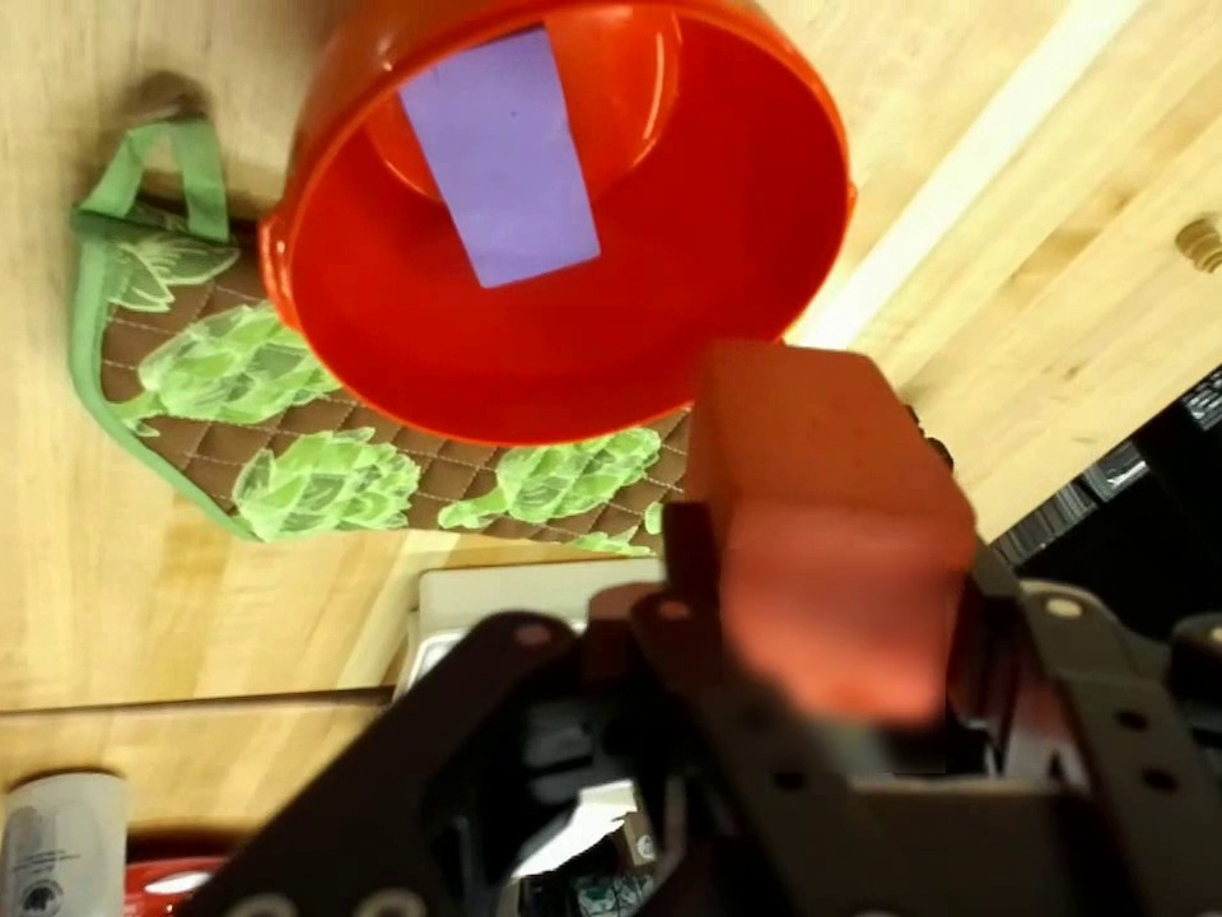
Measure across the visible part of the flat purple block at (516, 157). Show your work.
Actual size: about 3.7 cm
Opposite edges: (435, 184), (572, 140)
Size in pixels = sqrt((572 - 435)^2 + (184 - 140)^2) = 144 px
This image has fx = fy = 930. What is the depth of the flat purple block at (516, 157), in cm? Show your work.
Distance from the camera = focal length * actual size / size in pixels = 930 * 3.7 / 144 = 23.9 cm
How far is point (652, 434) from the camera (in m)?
0.39
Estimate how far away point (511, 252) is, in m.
0.27
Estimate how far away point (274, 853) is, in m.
0.08
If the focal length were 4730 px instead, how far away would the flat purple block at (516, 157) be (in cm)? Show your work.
Distance from the camera = focal length * actual size / size in pixels = 4730 * 3.7 / 144 = 121.5 cm
